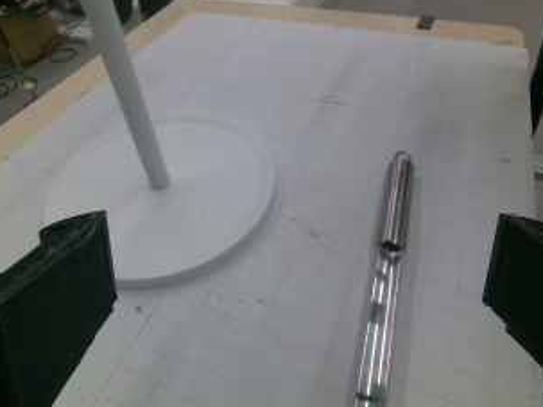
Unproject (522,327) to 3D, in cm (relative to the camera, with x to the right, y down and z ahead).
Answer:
(5.3, 2.6, 8.4)

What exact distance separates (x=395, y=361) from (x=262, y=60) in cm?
41.6

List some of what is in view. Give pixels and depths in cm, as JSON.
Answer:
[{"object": "polished handle", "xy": [395, 207], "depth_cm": 32.8}]

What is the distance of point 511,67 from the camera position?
19.04 inches

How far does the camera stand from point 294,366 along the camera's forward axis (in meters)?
0.249

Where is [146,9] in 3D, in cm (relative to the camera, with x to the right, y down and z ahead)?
(-45.5, -70.1, 139.3)

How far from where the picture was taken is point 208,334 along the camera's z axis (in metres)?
0.265

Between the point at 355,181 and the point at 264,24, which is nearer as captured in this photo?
the point at 355,181

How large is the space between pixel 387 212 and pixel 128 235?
21.5cm

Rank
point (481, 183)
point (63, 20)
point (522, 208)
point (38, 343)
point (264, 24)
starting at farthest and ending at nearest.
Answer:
point (63, 20) → point (264, 24) → point (481, 183) → point (522, 208) → point (38, 343)

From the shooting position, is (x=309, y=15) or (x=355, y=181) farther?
(x=309, y=15)

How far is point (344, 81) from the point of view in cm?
47.9

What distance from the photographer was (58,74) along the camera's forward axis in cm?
189.2

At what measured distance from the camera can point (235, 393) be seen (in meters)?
0.239

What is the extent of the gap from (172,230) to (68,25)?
2407 mm

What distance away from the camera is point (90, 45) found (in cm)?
208.4

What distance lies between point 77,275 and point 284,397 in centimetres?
19.9

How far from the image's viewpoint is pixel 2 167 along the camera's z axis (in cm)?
40.0
